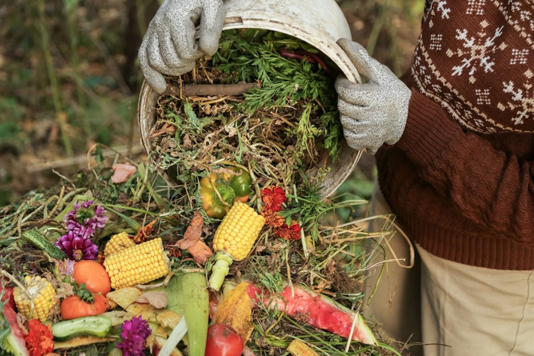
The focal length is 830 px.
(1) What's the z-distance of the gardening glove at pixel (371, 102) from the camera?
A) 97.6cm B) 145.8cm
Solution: A
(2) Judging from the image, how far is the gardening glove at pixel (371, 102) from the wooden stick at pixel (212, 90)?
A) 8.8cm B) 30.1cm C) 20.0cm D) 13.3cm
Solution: C
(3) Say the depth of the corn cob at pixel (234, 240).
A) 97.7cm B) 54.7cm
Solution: A
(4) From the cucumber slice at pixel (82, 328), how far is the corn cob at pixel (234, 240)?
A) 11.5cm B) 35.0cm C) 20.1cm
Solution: C
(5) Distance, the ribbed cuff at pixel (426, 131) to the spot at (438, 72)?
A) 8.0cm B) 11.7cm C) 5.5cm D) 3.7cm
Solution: A
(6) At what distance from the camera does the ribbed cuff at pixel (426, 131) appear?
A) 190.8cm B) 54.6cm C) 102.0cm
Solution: C
